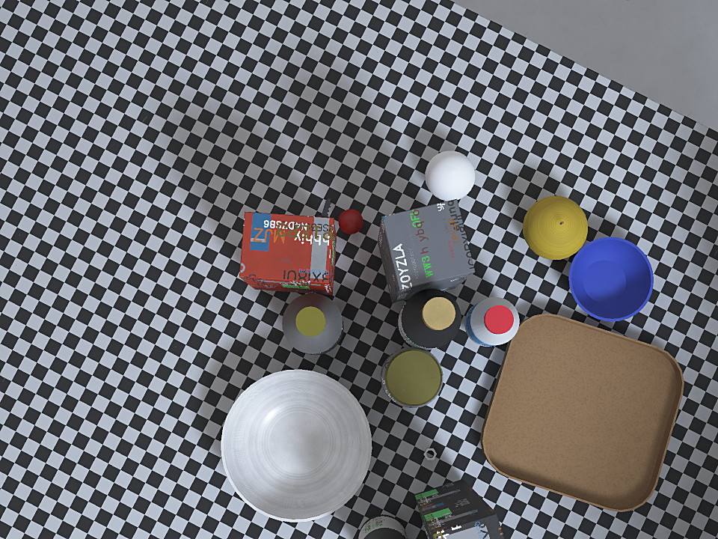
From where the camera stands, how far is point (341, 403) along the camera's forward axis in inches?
45.62

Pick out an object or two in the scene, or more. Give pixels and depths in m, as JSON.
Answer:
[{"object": "jar", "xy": [411, 377], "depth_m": 1.077}, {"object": "ball", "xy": [449, 175], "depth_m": 1.152}]

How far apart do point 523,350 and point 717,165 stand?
31.4 cm

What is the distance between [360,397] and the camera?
46.63 inches

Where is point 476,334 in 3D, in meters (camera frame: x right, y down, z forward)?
(0.126, 0.069, 1.119)

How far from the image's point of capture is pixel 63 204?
3.951 feet

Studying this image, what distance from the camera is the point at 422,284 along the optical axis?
991mm

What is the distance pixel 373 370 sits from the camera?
1.19m

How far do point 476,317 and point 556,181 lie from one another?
0.21 m

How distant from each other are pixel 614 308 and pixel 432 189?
0.812 ft

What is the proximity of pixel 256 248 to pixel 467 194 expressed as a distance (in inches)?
10.71

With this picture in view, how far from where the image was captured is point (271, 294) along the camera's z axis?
1.20 metres

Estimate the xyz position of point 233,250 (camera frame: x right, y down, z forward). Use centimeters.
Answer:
(-14.4, -2.2, 120.0)

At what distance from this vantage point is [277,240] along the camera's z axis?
1038mm

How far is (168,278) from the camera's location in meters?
1.20
